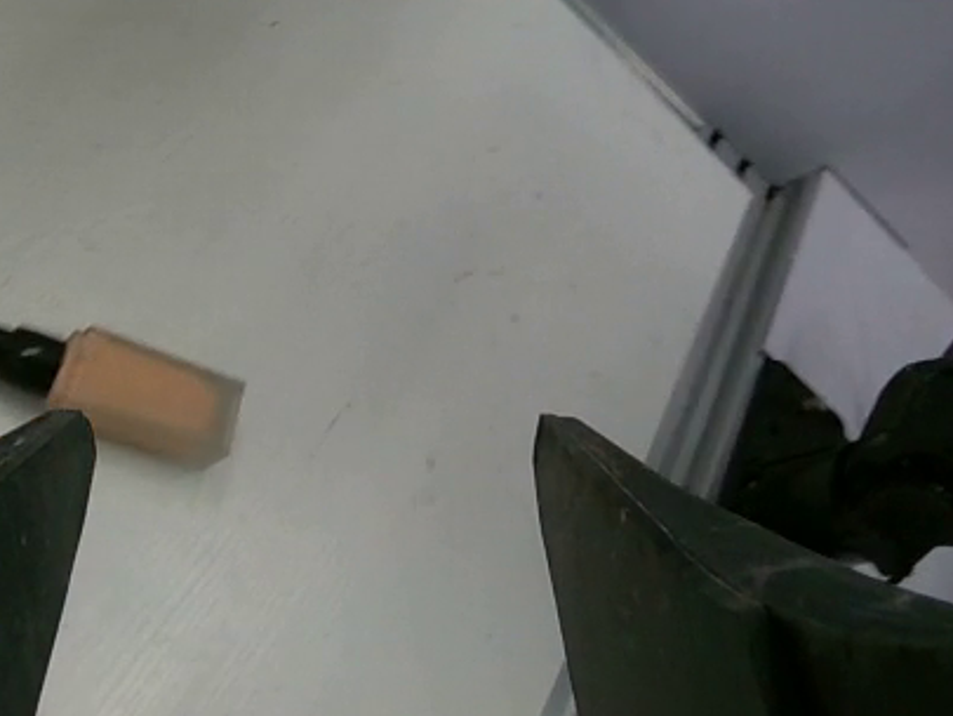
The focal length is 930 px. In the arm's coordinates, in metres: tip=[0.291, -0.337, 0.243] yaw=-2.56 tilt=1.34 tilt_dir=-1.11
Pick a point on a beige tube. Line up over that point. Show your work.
Beige tube: pixel (142, 401)
Spot straight below the gripper: (46, 606)
Gap right in the image ≈ 0.021 m
Gap up in the image ≈ 0.071 m
Image right, in the arm's axes = (cos(yaw), sin(yaw)) = (cos(-2.56), sin(-2.56)) = (-0.836, -0.549)
Image up, in the arm's axes = (-sin(yaw), cos(yaw)) = (0.549, -0.836)
Move = gap right × image right + gap up × image up = 0.021 × (-0.836, -0.549) + 0.071 × (0.549, -0.836) = (0.021, -0.071) m
Goal = tip + move = (0.291, -0.337) + (0.021, -0.071) = (0.312, -0.408) m
Distance to move = √(0.021² + (-0.071)²) = 0.074 m
Already lined up (within 0.02 m)? 0.074 ≥ 0.02, so no
